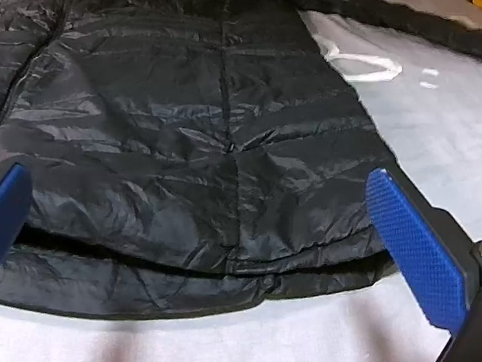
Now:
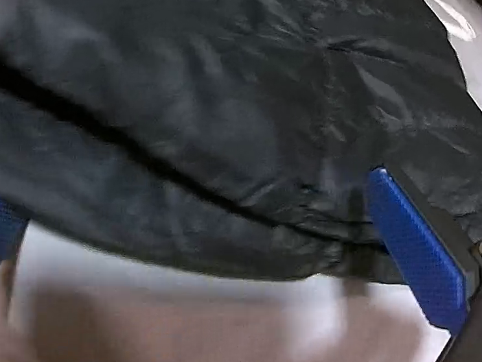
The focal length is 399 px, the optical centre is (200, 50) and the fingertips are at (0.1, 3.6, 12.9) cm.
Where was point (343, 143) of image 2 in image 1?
[255, 212]
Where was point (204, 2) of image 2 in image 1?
[143, 155]
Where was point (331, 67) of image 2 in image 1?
[239, 165]
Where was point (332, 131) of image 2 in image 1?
[245, 207]
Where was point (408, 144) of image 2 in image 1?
[316, 194]
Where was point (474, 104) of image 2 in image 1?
[379, 139]
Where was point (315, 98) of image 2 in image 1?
[225, 191]
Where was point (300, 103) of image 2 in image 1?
[212, 198]
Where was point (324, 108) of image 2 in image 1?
[238, 194]
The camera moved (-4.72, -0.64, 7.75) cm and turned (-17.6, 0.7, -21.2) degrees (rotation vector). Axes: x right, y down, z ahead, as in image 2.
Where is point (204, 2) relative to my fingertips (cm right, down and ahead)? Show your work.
Match in image 1: (143, 155)
Lens distortion: small
With the camera's turn undone = (143, 155) rotated by (17.6, -0.7, 21.2) degrees = (128, 5)
Disparity in x = 128 - 204 = -76 px
Pixels from centre = 128 - 200 = -72 px
Depth = (focal length * move right - pixels from centre * move ahead) / disparity = (399 * (-4.72) - (-72) * 7.75) / (-76) = (-1883.28 - (-558)) / (-76) = -1325.28 / (-76) = 17.4 cm
Right of the camera = (x - centre x) * depth / focal length = (204 - 200) * 17.4 / 399 = 0.2 cm
Down from the camera = (y - centre y) * depth / focal length = (2 - 50) * 17.4 / 399 = -2.1 cm
From the fingertips = (right, down, depth) - fingertips = (0.2, -2.1, 17.4) - (0.1, 3.6, 12.9) = (0.1, -5.7, 4.5) cm
Between the fingers? no
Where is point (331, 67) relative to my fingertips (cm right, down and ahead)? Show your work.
Match in image 1: (239, 165)
Lens distortion: small
With the camera's turn undone = (239, 165) rotated by (17.6, -0.7, 21.2) degrees = (212, 47)
Disparity in x = 212 - 331 = -119 px
Pixels from centre = 212 - 200 = 12 px
Depth = (focal length * move right - pixels from centre * move ahead) / disparity = (399 * (-4.72) - 12 * 7.75) / (-119) = (-1883.28 - 93) / (-119) = -1976.28 / (-119) = 16.6 cm
Right of the camera ~ 5.7 cm
Down from the camera ~ 0.7 cm
From the fingertips = (right, down, depth) - fingertips = (5.7, 0.7, 16.6) - (0.1, 3.6, 12.9) = (5.6, -2.9, 3.7) cm
Between the fingers? no
